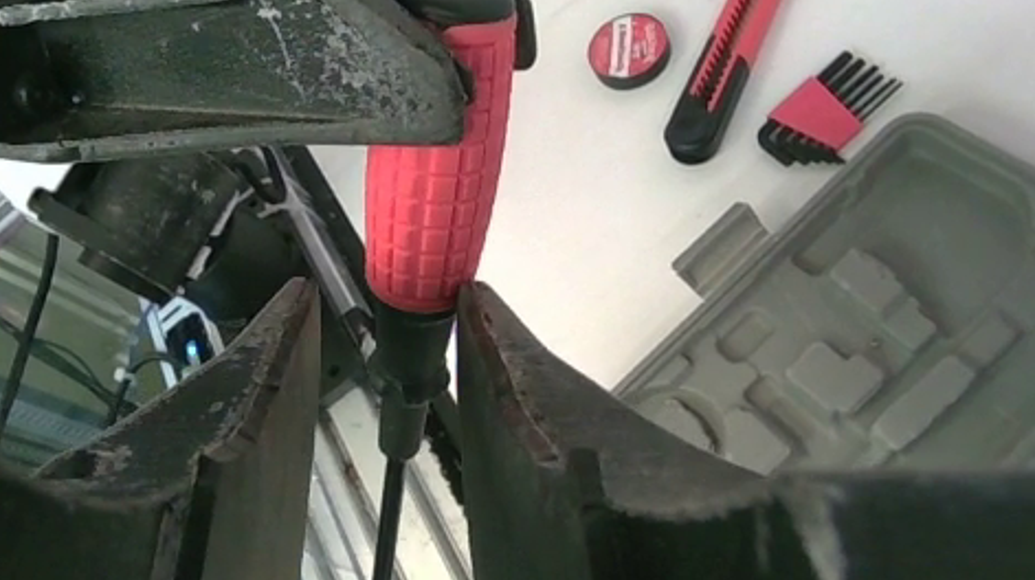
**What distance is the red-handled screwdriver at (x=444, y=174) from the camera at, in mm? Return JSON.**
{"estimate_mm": 129}

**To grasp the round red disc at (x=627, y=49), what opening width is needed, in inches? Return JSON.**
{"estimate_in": 1.7}

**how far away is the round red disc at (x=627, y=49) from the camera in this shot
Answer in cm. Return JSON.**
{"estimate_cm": 45.8}

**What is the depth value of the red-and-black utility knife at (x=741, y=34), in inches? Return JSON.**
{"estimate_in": 16.9}

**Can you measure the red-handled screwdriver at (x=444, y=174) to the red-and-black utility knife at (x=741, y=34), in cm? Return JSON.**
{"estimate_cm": 35.2}

